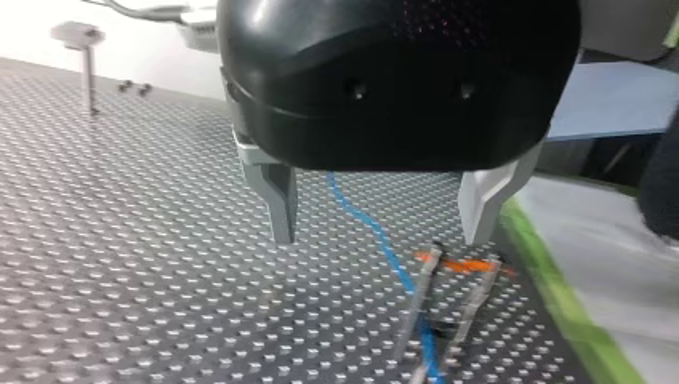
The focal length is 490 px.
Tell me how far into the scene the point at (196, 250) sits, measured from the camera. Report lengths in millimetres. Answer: Estimated at 436 millimetres.
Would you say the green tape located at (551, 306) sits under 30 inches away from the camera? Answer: yes
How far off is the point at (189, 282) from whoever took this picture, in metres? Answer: Around 0.399 metres.
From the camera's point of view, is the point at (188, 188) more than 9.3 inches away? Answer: yes
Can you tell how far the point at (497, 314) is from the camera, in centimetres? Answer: The point at (497, 314) sits about 44.7 centimetres away.
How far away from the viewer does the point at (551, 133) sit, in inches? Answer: The point at (551, 133) sits about 30.6 inches away.
